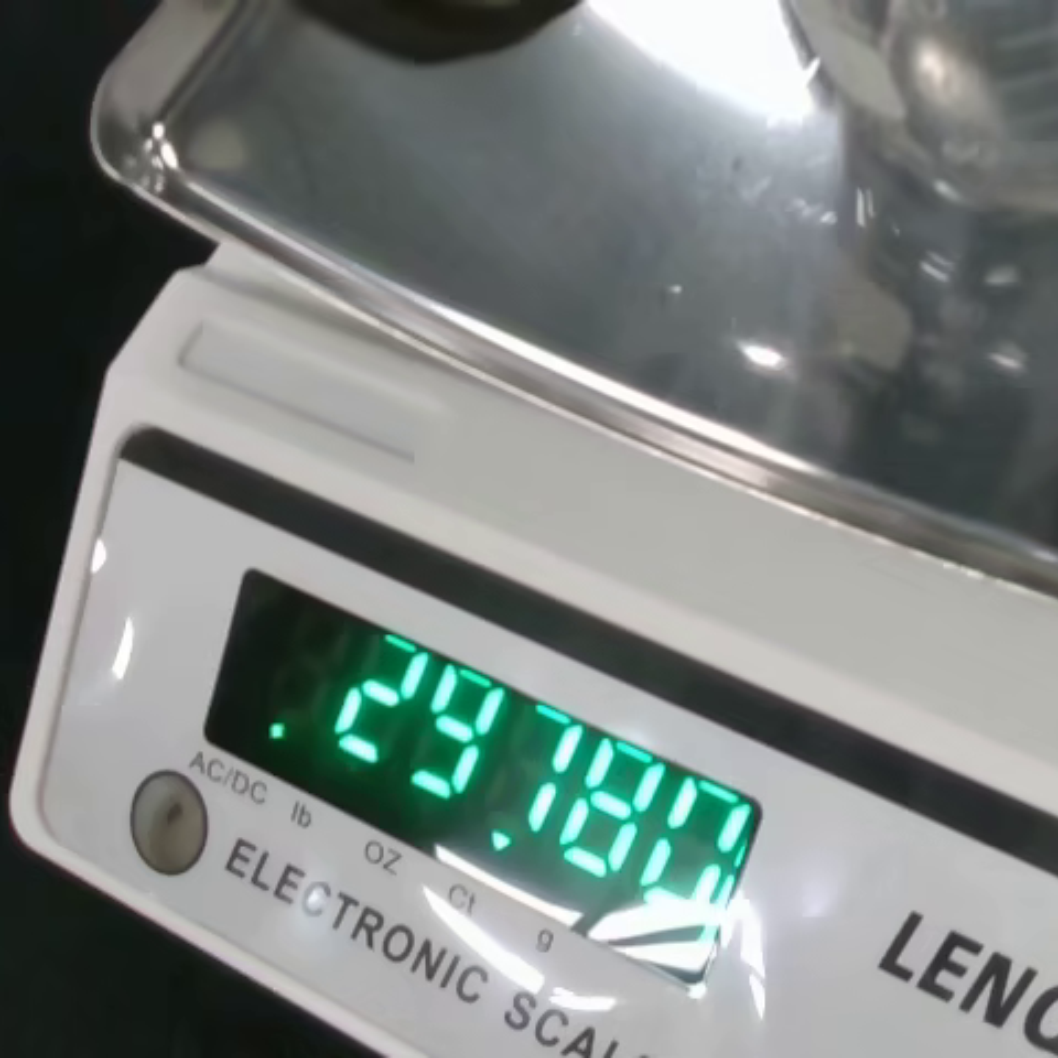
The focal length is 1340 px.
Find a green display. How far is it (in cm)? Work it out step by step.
Pixel: (624, 843)
Edge pixels: (434, 854), (517, 688)
Apparent size = sqrt((517 - 434)**2 + (854 - 688)**2) = 186 px
Actual size ~ 2.5 cm
Distance = focal length * actual size / apparent size = 1340 * 2.5 / 186 = 18.0 cm
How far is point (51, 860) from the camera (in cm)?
19.9
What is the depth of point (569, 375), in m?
0.15
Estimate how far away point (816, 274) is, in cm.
16.0
